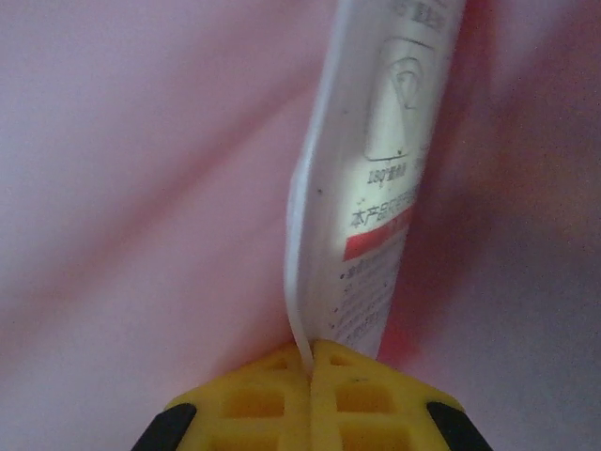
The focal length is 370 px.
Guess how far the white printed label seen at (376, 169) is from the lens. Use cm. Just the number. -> 9.1
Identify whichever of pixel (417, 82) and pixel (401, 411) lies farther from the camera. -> pixel (417, 82)
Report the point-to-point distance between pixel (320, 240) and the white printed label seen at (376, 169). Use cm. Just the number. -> 2.3
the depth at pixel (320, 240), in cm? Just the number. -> 8.4
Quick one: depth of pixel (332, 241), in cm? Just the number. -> 8.8
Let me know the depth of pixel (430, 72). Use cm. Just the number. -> 9.4
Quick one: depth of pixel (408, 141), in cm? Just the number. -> 9.6
